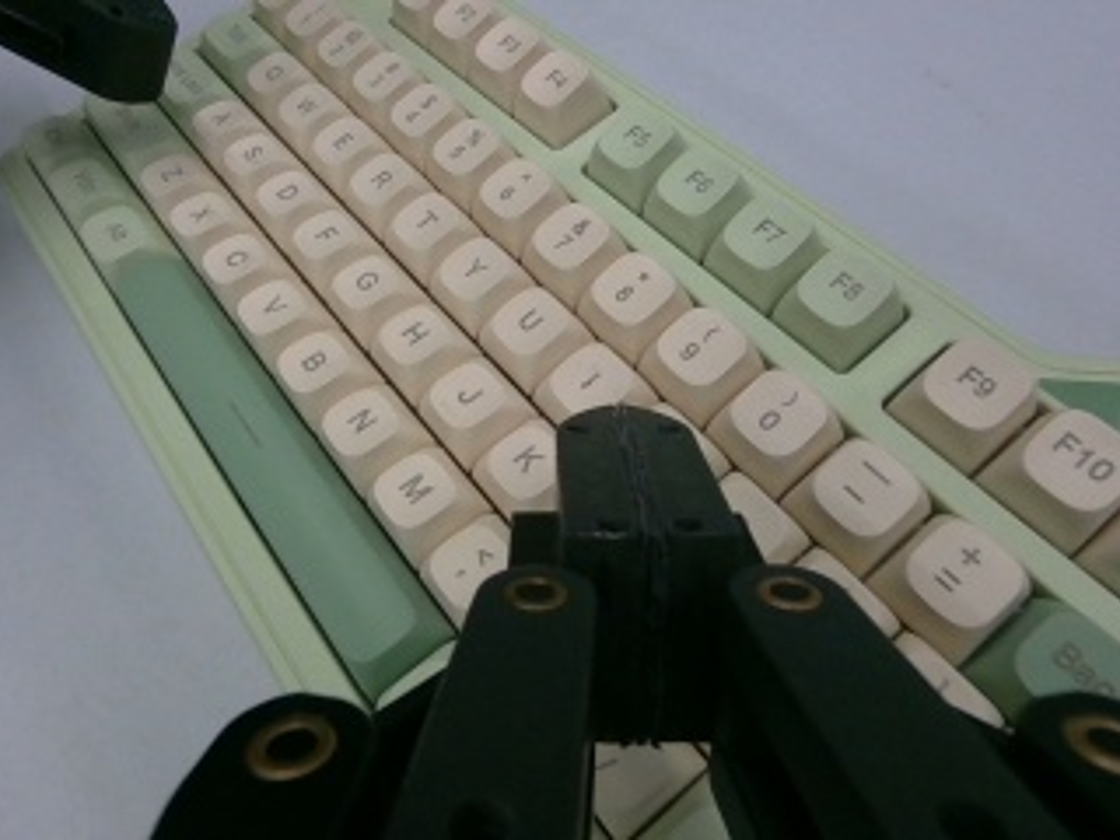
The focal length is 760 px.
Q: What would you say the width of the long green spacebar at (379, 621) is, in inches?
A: I'd estimate 0.7 inches.
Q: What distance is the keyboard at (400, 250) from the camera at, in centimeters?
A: Estimated at 17.1 centimeters.
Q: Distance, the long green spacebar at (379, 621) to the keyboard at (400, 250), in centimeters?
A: Somewhere around 8.4 centimeters.
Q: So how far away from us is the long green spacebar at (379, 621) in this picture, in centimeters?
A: Roughly 12.8 centimeters.
